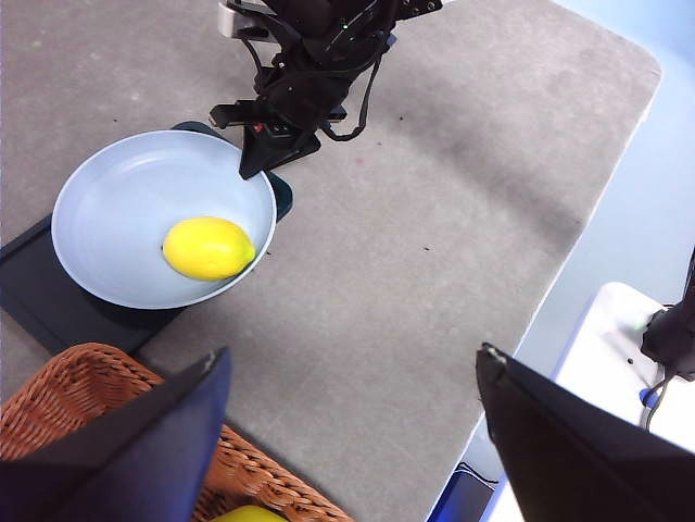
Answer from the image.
<question>In the image from the wrist camera, what shift lines the gripper up on the wicker basket at (90, 380), in cm? Just the number. Count left and up as positive.</question>
<answer>+20.4, -14.7</answer>
<question>How much lateral travel brings the tool tip in line with the lemon at (209, 249), in cm? Just the number. Count left as positive.</question>
<answer>+12.9</answer>
<question>In gripper-forward terms, how far away is the wicker basket at (90, 380) from the tips, in cm? Just the number.</question>
<answer>21.1</answer>
<question>What is the remaining forward travel for the fingers to reach the lemon at (209, 249), in cm? Just the number.</question>
<answer>29.5</answer>
